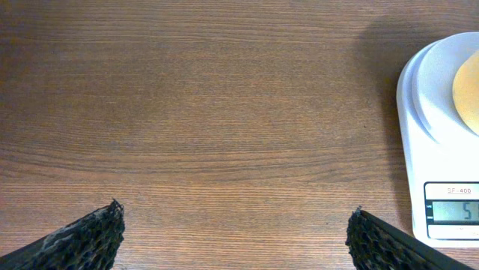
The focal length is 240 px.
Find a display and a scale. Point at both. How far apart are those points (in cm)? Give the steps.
Display: pixel (451, 211), depth: about 23.5 cm
Scale: pixel (439, 141), depth: about 24.1 cm
Offset across the image: about 6.8 cm
Depth offset = 24.1 - 23.5 = 0.6 cm
Distance = sqrt(offset across the image^2 + depth offset^2) = sqrt(6.8^2 + 0.6^2) = 6.8 cm
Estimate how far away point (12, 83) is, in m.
0.295
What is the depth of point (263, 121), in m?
0.279
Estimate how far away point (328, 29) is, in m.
0.306
